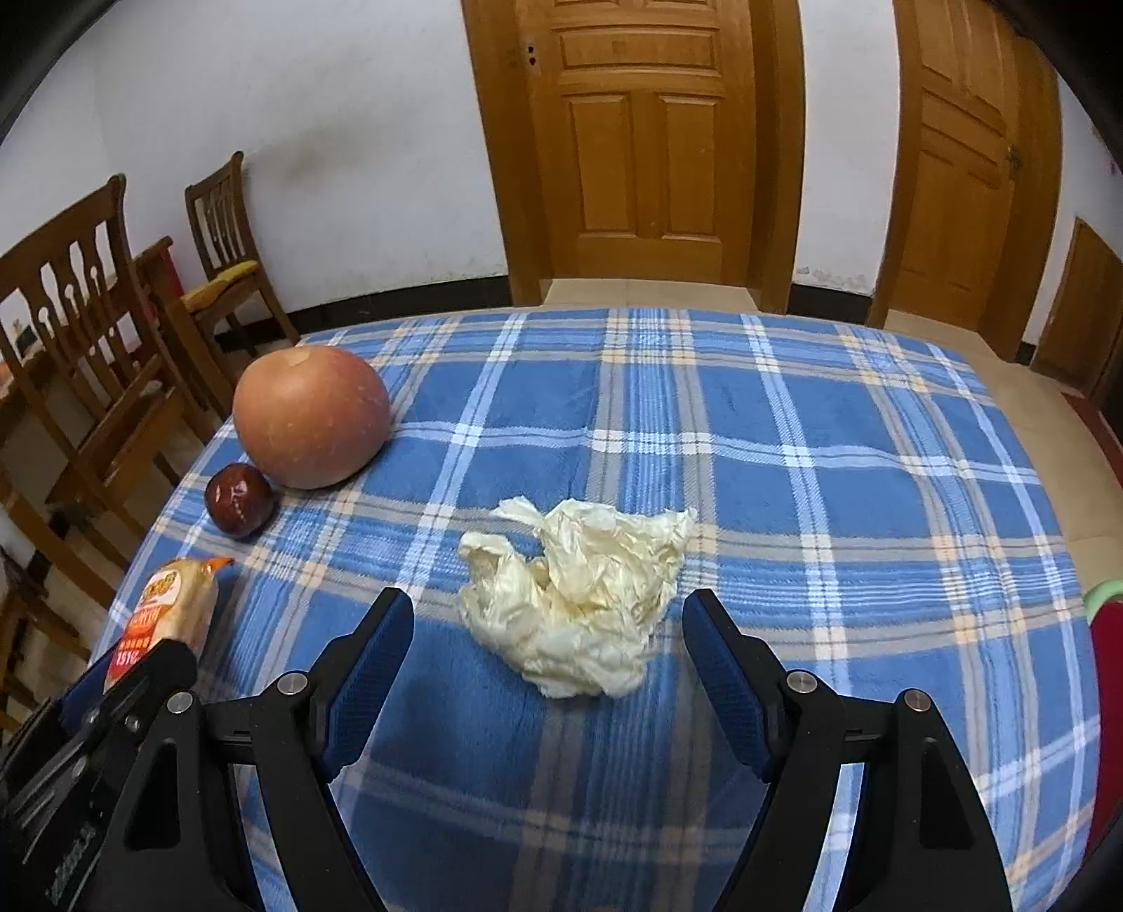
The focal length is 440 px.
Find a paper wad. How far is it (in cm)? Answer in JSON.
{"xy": [580, 597], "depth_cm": 10.1}
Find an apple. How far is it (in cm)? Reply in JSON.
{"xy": [311, 416], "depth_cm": 15.8}
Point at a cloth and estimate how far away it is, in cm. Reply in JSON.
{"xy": [843, 492], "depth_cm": 15.2}
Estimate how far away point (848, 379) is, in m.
0.196
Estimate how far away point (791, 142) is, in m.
0.845
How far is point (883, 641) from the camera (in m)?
0.109
